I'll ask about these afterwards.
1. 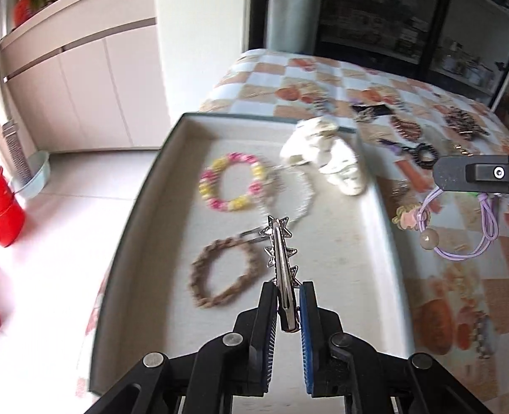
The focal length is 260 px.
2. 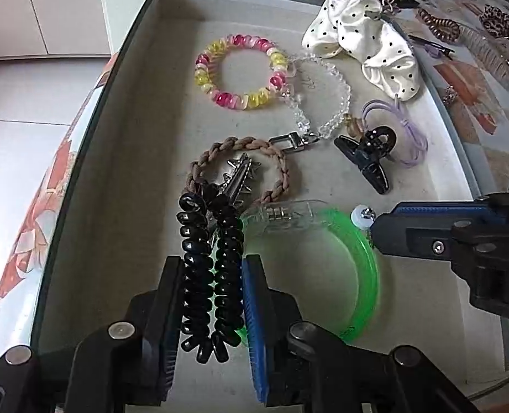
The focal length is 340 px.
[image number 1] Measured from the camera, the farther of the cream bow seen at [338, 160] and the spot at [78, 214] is the spot at [78, 214].
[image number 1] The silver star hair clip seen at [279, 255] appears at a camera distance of 130 millimetres.
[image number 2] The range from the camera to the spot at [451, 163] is 189 millimetres.
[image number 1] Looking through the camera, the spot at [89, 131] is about 1052 millimetres away.
